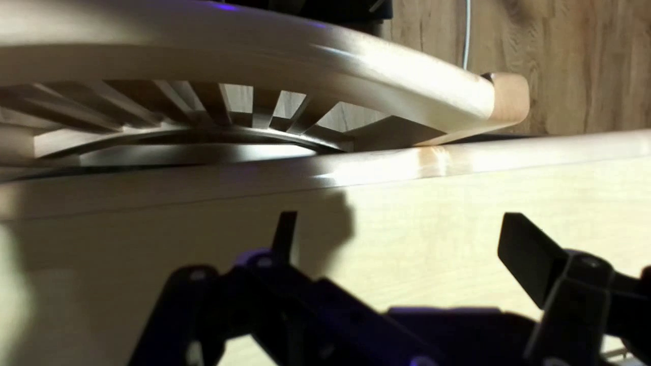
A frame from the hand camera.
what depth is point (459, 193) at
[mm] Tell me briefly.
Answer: 355 mm from the camera.
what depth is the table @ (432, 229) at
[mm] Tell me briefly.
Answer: 355 mm from the camera.
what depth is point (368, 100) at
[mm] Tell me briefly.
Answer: 255 mm from the camera.
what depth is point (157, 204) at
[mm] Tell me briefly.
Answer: 296 mm from the camera.
